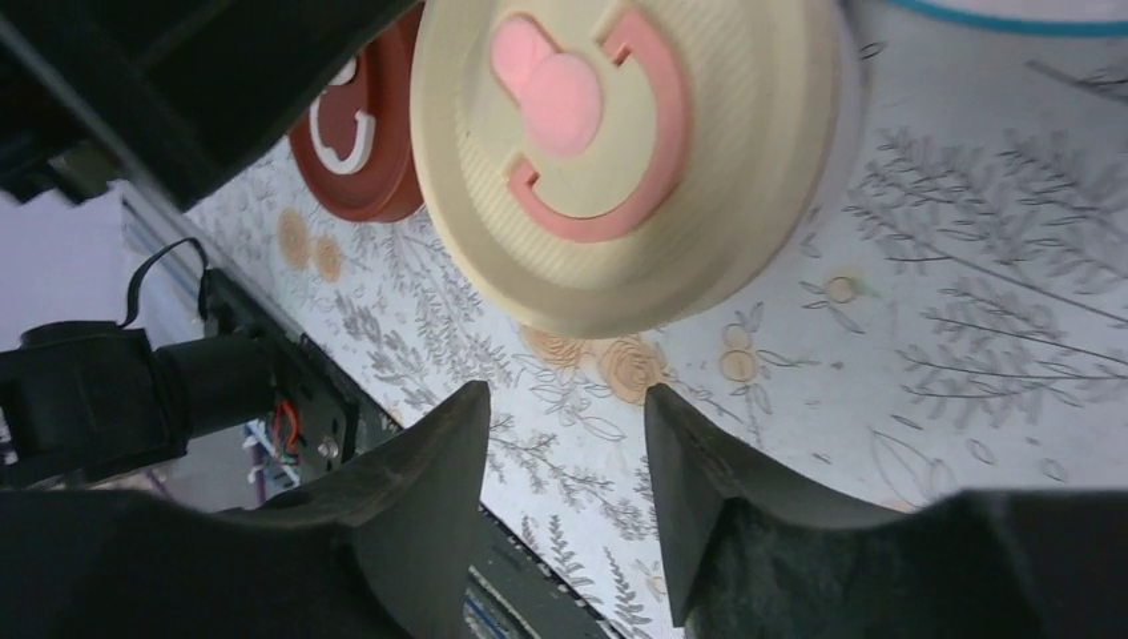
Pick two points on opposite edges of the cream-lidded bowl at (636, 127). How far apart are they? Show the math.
Real span ~ 12.5 cm
Edge pixels: (417, 169), (842, 169)
Span in the image = 842 - 417 = 425 px
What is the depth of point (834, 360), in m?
0.175
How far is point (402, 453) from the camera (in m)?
0.096
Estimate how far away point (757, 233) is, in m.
0.118
